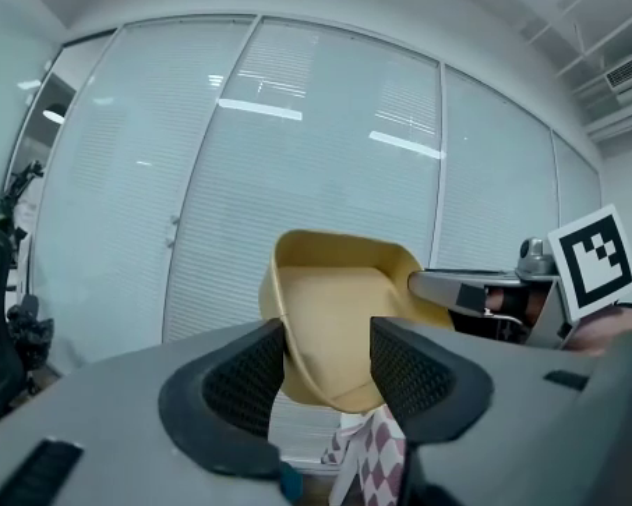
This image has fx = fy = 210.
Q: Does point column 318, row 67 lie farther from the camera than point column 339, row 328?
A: Yep
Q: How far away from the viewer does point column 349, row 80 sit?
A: About 29.8 inches
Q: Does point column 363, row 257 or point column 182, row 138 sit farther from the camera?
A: Point column 182, row 138
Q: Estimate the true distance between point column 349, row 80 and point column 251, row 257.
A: About 35.2 inches
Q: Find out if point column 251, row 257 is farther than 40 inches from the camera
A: Nope
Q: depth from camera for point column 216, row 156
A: About 29.3 inches
